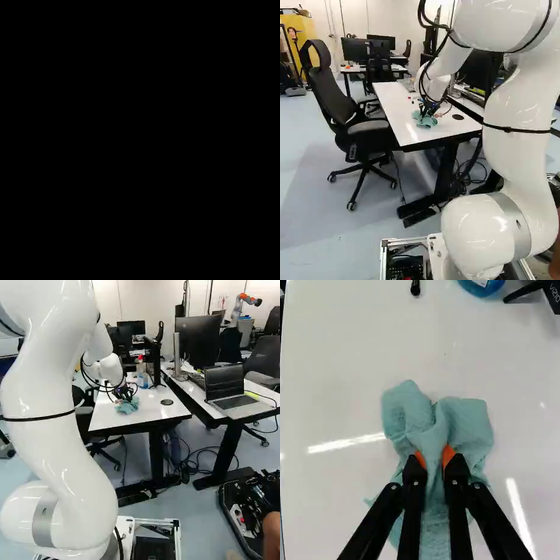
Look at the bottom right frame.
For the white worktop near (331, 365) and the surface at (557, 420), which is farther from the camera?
I'd go with the white worktop near (331, 365).
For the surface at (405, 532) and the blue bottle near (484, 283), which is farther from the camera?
I'd go with the blue bottle near (484, 283).
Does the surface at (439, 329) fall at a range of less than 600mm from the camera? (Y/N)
Y
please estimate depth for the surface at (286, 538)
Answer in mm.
The depth is 203mm.
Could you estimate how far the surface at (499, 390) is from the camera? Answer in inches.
About 8.8in from the camera.
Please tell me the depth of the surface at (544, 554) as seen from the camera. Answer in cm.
The surface at (544, 554) sits about 16.3cm away.
